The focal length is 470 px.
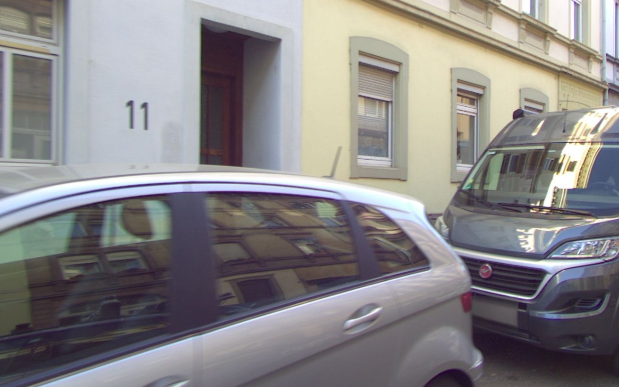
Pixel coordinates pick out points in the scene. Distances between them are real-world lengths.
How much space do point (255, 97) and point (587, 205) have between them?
15.0 ft

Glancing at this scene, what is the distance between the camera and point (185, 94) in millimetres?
5583

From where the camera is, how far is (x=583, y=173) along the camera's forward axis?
7.30 m

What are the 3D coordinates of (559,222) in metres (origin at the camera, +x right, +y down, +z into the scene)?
(2.12, 0.24, 3.90)

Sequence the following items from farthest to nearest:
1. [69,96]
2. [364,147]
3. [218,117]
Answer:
[364,147] → [218,117] → [69,96]

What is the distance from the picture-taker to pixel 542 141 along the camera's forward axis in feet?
16.6

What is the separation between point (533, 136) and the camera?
5147 millimetres

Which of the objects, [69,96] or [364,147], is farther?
[364,147]

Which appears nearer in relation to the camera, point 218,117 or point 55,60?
point 55,60

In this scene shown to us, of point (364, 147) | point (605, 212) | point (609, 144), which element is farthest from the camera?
point (364, 147)

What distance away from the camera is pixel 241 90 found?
7.22m

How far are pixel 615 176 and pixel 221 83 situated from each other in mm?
5392

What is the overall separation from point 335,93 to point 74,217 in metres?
5.88

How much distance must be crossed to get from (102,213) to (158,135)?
163 inches

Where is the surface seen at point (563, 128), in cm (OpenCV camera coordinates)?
(278, -68, 502)

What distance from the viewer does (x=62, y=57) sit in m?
5.00

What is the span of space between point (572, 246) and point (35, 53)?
538cm

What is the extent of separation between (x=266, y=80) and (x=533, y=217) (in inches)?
162

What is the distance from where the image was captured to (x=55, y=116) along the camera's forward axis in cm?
496

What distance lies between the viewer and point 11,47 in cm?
473

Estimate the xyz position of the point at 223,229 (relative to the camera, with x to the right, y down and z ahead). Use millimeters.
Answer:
(-589, 237, 3232)

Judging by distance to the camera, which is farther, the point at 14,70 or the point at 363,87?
the point at 363,87

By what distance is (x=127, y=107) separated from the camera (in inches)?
205
